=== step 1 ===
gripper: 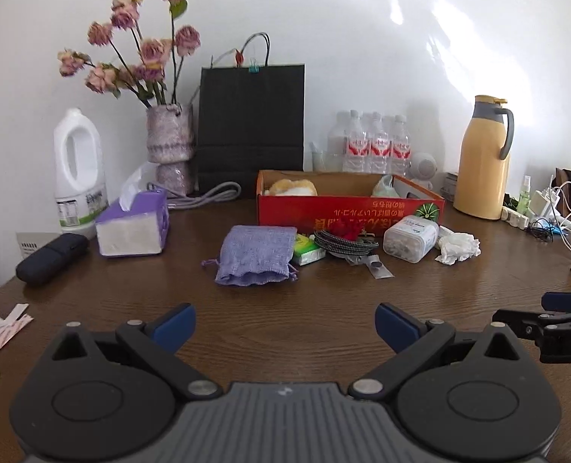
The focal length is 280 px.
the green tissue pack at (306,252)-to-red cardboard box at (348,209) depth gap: 67 mm.
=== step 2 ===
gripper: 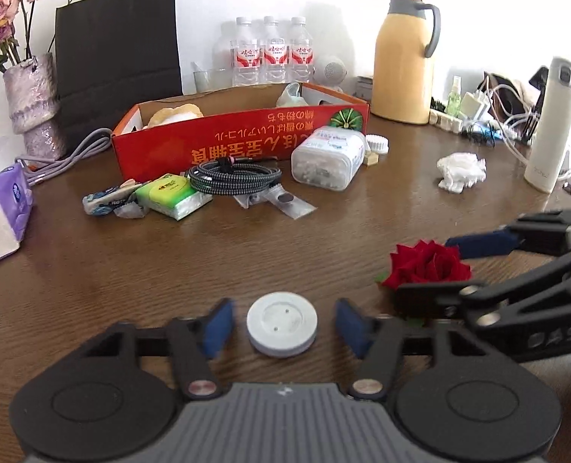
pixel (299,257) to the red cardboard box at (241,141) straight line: 174 mm.
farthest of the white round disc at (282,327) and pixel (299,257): Pixel (299,257).
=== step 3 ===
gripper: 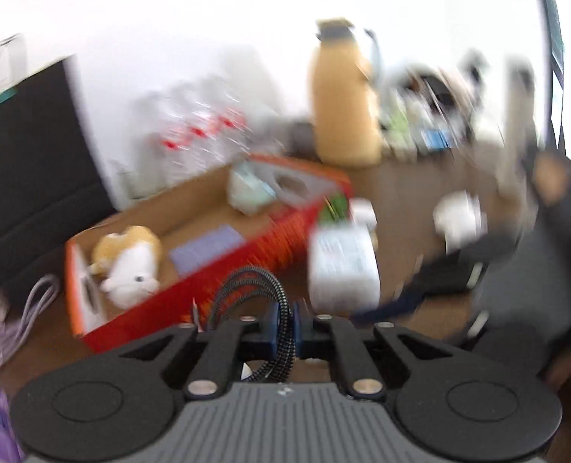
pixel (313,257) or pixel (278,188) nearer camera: Pixel (313,257).
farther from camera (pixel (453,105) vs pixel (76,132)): Pixel (453,105).
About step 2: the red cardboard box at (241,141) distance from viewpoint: 315 mm.
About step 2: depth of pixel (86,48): 337 mm.
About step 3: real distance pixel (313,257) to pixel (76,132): 363 mm.
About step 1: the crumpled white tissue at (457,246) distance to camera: 370 mm.
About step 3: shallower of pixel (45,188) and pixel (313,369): Pixel (313,369).
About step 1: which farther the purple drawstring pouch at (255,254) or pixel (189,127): Pixel (189,127).
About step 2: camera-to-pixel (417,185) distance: 306 mm.
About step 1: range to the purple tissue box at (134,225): 356 mm.
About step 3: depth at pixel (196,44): 460 mm.
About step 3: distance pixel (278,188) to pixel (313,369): 309 mm.
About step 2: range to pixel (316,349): 148 mm.
